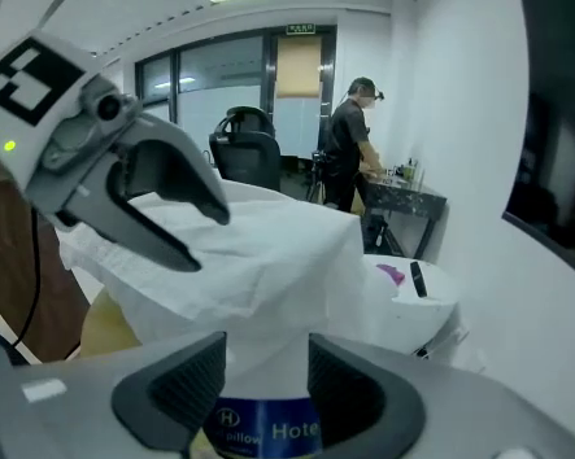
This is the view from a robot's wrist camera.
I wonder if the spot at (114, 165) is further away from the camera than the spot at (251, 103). no
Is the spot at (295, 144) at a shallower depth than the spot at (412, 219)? no
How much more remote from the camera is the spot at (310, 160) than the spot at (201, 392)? 266 cm
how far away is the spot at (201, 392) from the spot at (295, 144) 293 cm
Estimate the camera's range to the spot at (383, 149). 199 cm
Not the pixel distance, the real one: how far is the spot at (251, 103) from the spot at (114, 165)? 308 cm
